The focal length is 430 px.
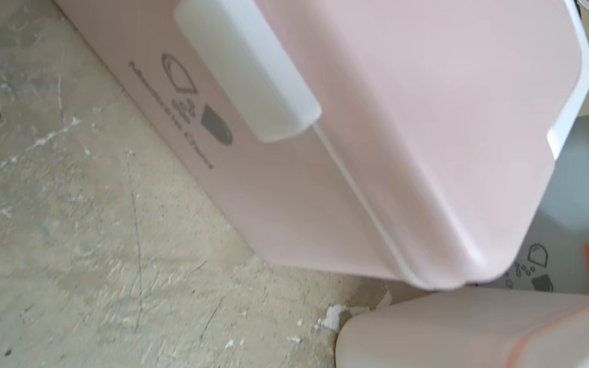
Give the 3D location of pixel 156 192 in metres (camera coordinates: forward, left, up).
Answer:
(0.238, 0.069, -0.004)

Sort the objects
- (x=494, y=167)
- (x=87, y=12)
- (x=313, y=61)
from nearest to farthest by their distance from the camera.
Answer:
(x=313, y=61) < (x=494, y=167) < (x=87, y=12)

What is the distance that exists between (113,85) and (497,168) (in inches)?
7.37

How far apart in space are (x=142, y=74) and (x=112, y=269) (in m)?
0.089

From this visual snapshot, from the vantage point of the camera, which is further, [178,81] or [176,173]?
[176,173]

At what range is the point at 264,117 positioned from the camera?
133mm

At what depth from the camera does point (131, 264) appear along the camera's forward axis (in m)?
0.229

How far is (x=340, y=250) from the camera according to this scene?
0.585 ft

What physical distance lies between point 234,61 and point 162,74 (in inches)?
2.75

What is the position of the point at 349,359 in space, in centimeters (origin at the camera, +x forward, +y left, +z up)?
(26.9, -3.6, -10.2)

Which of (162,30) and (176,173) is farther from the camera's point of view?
(176,173)

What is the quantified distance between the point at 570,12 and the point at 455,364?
0.555ft

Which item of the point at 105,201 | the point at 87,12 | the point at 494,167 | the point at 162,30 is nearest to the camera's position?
the point at 494,167

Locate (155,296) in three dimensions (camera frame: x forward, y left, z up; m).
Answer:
(0.233, 0.067, -0.053)

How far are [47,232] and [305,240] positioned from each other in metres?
0.115

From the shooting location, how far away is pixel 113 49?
8.12 inches

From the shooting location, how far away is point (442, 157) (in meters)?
0.127

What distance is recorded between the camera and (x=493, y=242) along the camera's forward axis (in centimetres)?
13.9

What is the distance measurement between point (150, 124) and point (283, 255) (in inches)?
3.71

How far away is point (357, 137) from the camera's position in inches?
4.94

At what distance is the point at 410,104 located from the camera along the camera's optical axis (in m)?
0.121

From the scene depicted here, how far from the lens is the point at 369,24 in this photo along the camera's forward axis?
0.115 m

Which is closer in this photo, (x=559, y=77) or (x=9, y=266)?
(x=559, y=77)
